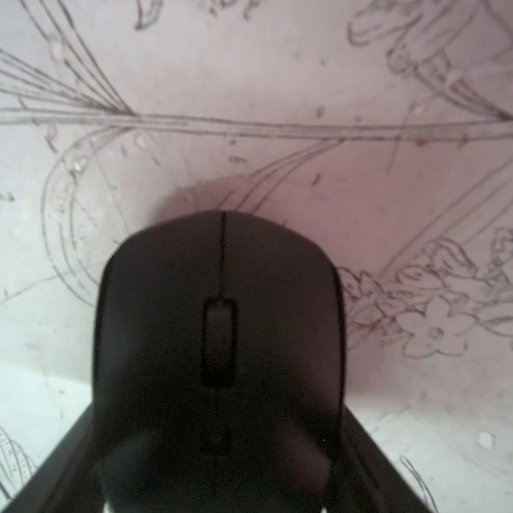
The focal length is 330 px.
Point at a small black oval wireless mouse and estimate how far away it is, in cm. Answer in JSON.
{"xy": [178, 460], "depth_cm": 6.7}
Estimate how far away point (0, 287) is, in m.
0.091
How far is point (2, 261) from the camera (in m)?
0.088
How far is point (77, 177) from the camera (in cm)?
7.8
